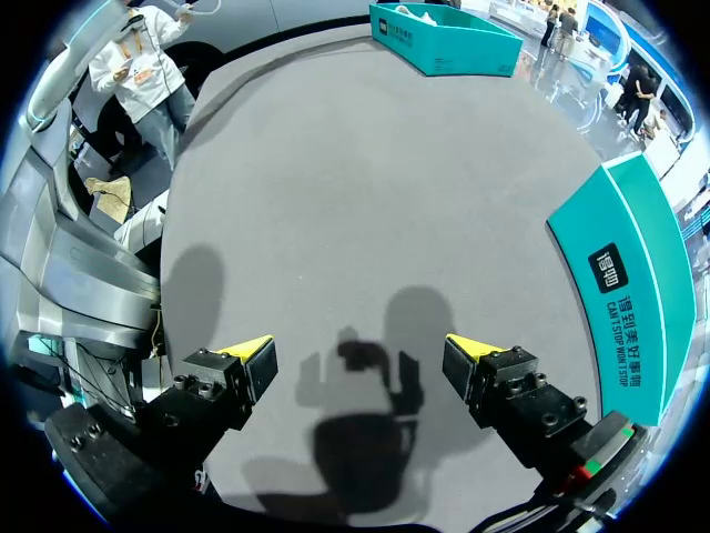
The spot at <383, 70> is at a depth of 43.2 centimetres.
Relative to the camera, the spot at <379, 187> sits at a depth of 30.8 centimetres.
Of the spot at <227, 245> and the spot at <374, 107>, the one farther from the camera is the spot at <374, 107>.
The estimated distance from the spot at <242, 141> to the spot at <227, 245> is 22.6 centimetres.
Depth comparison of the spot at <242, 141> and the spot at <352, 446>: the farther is the spot at <242, 141>.
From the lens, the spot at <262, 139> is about 37.1 centimetres away.
